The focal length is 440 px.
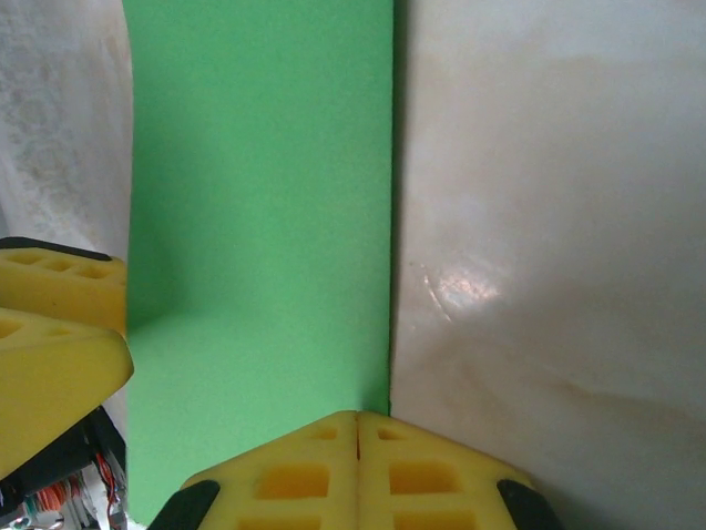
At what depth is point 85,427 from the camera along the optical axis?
14.63 inches

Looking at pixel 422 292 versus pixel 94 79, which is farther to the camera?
pixel 94 79

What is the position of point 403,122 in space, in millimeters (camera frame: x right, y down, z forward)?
(7, -21, 64)

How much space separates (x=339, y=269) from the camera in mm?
82

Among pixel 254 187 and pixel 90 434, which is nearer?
pixel 254 187

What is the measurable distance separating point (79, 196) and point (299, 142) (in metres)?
0.19

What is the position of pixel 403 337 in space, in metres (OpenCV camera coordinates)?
(0.009, 0.013, 0.077)

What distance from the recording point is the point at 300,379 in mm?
101

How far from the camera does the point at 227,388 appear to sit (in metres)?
0.12

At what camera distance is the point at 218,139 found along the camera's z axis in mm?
98

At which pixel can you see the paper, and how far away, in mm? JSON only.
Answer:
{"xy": [259, 221], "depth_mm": 96}

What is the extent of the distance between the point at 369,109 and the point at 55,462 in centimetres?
42.7

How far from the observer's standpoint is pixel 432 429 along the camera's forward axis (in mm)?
78

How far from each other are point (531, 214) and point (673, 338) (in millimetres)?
20

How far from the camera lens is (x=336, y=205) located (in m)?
0.08

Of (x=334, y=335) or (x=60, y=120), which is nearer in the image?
(x=334, y=335)

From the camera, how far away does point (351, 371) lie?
88 mm

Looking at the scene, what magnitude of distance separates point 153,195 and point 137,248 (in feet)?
0.06
